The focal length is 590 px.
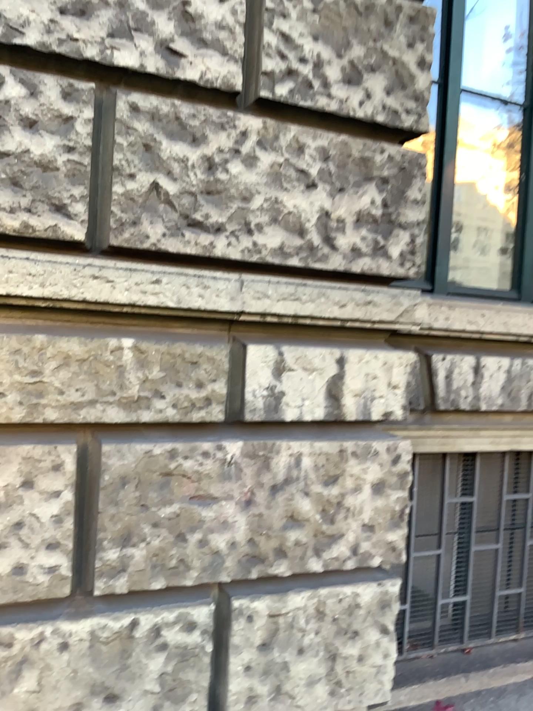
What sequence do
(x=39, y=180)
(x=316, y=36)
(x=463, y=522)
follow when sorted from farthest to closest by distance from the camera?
(x=463, y=522) > (x=316, y=36) > (x=39, y=180)

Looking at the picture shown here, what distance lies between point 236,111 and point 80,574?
147 cm

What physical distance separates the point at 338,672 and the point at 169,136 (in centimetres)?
186

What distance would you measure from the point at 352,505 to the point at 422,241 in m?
0.96

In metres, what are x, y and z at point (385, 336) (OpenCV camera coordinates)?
(0.48, -0.05, 2.35)

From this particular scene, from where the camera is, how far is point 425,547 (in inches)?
111

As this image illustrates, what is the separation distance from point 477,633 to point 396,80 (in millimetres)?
2562

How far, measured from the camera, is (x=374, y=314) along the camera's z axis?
2021 millimetres

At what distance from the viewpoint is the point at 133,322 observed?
1.79 metres

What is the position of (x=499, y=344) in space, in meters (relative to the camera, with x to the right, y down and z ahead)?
(1.06, -0.02, 2.69)

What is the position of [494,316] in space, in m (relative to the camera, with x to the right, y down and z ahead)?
(0.98, -0.13, 2.56)

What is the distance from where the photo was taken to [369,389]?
6.74ft

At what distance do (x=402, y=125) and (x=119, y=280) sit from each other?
3.70 ft

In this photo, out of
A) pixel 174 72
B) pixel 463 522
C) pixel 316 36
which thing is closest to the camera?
pixel 174 72

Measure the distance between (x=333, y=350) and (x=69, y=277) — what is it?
0.89 meters

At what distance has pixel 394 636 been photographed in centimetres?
256

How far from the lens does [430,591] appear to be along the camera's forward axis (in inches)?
111

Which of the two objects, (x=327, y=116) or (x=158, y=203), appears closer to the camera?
(x=158, y=203)

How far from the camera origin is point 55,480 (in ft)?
5.46

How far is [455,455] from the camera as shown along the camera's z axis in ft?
9.29

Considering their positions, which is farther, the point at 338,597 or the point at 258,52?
the point at 338,597

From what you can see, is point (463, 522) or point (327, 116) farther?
point (463, 522)

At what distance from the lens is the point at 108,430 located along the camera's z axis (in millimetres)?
1735
